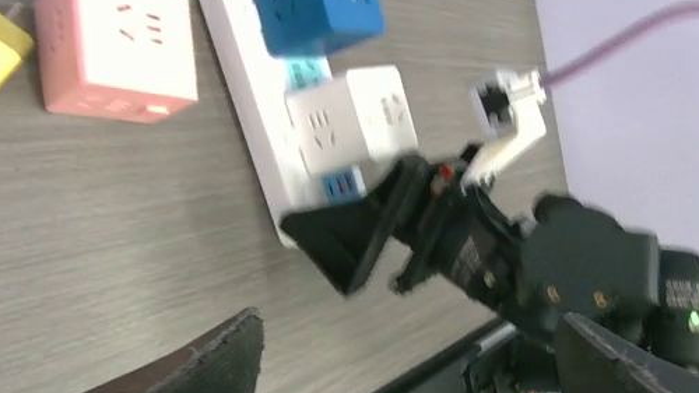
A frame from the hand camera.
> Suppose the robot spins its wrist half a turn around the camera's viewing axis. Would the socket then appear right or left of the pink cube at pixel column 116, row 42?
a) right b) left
b
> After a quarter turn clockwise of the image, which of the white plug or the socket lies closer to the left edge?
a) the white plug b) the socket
a
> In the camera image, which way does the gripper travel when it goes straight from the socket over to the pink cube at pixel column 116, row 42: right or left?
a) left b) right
a
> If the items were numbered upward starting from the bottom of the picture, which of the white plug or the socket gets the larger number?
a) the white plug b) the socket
b
